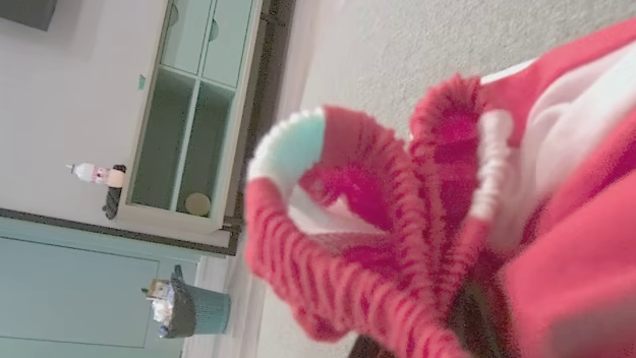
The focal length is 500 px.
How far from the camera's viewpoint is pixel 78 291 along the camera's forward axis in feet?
8.98

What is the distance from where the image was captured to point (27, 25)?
7.442ft

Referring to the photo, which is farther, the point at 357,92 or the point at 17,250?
the point at 17,250

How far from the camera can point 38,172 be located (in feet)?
7.52

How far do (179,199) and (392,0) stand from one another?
193.3 centimetres

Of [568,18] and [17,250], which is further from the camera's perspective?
[17,250]

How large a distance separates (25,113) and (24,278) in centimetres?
86.4

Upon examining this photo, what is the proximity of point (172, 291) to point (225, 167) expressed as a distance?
1.811 ft

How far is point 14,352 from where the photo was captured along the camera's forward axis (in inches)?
103.64

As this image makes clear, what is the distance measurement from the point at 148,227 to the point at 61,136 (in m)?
0.55

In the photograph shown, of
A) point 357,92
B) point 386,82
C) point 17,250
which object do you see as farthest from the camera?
point 17,250

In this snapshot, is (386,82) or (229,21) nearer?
(386,82)

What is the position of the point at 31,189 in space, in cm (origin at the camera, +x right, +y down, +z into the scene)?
(-113.4, 5.8, 228.0)

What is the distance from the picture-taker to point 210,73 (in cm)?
218.0

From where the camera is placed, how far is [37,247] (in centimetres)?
270.1

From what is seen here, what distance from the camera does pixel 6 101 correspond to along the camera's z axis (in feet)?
7.50

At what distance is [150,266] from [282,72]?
1297 mm

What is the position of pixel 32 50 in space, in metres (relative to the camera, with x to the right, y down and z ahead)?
(-1.116, -0.496, 2.331)

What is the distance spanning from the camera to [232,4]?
2255mm

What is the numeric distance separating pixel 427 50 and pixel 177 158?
6.605ft

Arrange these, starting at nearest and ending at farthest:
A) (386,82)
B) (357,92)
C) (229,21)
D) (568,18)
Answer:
(568,18) < (386,82) < (357,92) < (229,21)

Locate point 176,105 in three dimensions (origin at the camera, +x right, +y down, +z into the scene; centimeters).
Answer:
(-54.2, -28.0, 219.7)

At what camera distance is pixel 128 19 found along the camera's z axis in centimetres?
246.3
